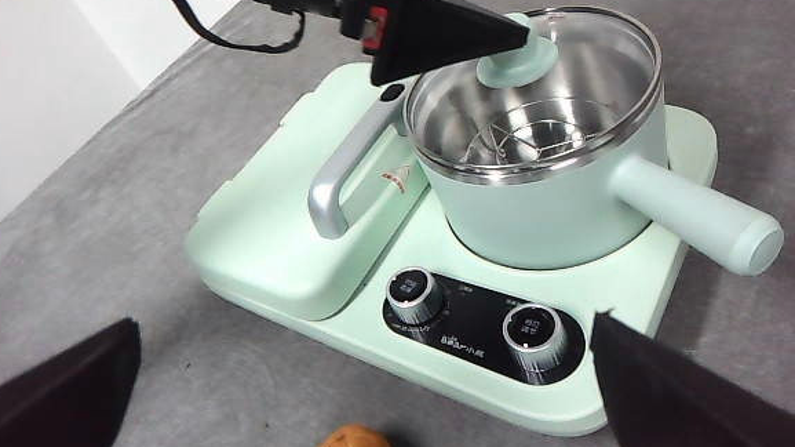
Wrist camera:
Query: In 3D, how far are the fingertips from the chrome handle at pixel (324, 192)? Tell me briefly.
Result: I estimate 31.4 cm.
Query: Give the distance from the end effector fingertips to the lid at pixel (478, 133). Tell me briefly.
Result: Estimated at 33.5 cm.
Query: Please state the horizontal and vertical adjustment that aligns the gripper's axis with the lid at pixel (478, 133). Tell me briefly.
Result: You'd move 8.0 cm to the right and 5.2 cm down.
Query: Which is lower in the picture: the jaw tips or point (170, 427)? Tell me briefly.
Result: In the picture, point (170, 427) appears lower than the jaw tips.
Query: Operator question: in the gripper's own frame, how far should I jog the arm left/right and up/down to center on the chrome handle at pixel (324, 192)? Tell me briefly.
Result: Go 2.9 cm to the left and 8.9 cm down.
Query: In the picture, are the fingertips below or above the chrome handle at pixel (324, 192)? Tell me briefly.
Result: In the picture, the fingertips are below the chrome handle at pixel (324, 192).
